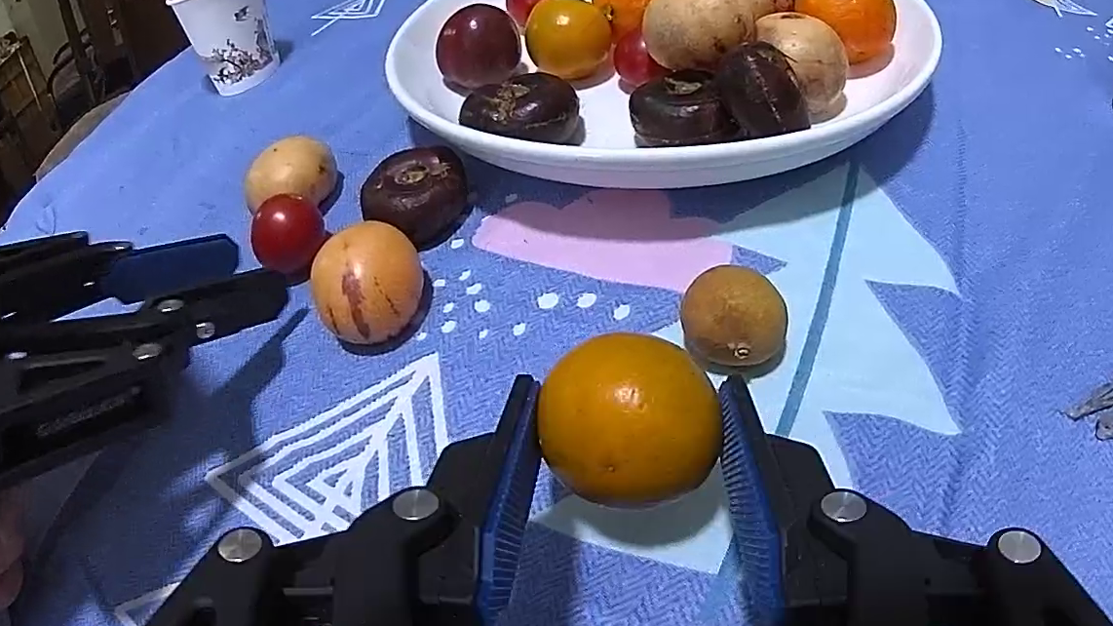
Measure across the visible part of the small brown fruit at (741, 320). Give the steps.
True span ≈ 2.9 cm
Edge pixels: (679, 320), (788, 320)
Span in the image = 788 − 679 = 109 px
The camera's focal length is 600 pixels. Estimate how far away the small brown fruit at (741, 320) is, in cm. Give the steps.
Distance = focal length × true span ÷ span in the image = 600 × 2.9 ÷ 109 = 16.0 cm
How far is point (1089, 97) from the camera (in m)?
0.247
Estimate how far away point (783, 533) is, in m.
0.072
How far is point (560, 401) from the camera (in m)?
0.106
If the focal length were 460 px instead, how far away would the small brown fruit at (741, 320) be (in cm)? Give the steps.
Distance = focal length × true span ÷ span in the image = 460 × 2.9 ÷ 109 = 12.2 cm
